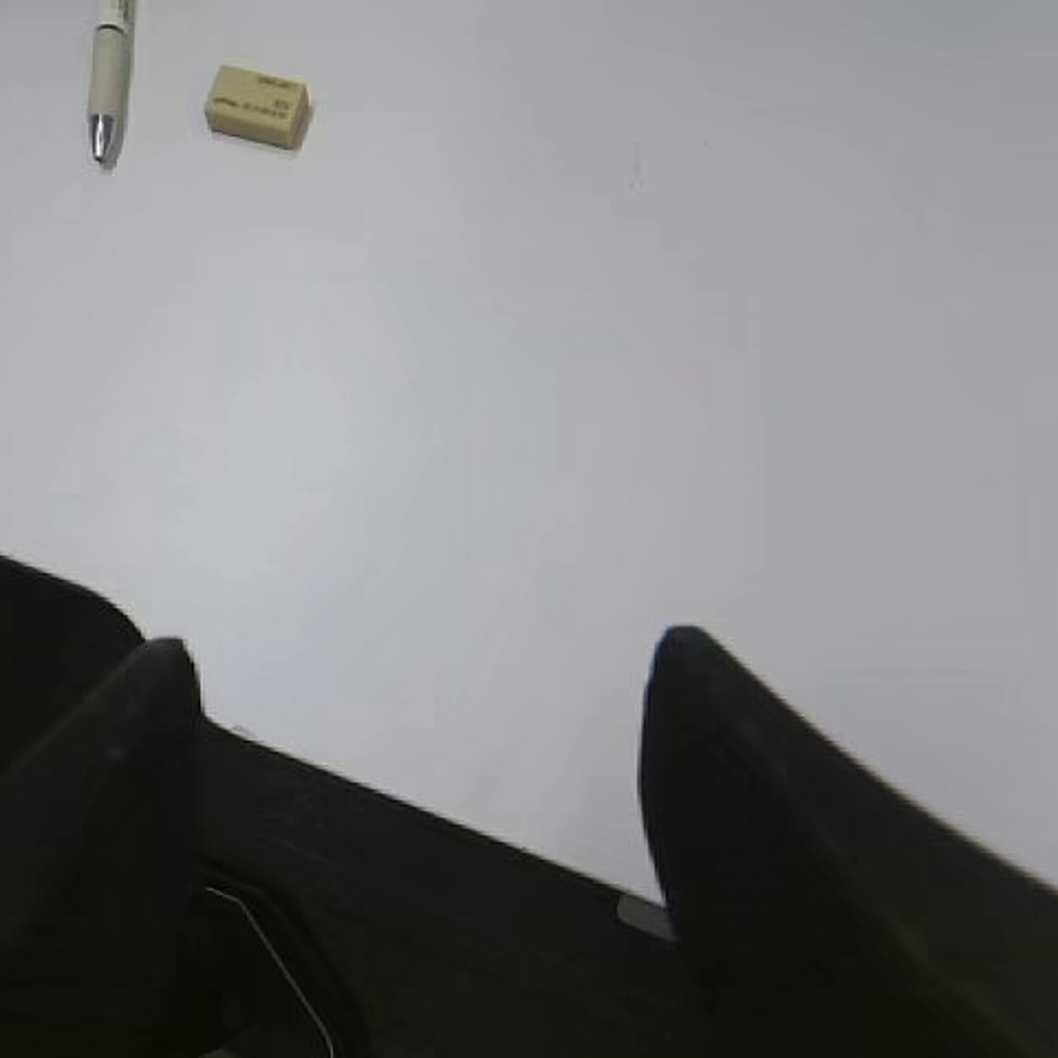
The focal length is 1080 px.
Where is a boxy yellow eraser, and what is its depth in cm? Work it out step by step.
Pixel: (250, 104)
Edges: (210, 95), (304, 118)
Size in the image = sqrt((304 - 210)^2 + (118 - 95)^2) = 97 px
Actual size ≈ 3.4 cm
Distance from the camera = focal length * actual size / size in the image = 1080 * 3.4 / 97 = 37.9 cm
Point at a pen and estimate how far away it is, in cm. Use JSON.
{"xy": [109, 93], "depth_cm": 38.6}
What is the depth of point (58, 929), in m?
0.077
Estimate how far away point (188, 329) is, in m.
0.363
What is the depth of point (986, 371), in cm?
35.9
